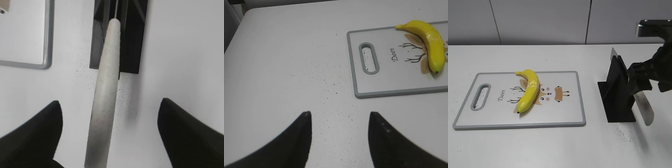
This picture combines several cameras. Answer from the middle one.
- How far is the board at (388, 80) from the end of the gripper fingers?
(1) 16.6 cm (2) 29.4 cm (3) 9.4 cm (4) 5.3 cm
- 2
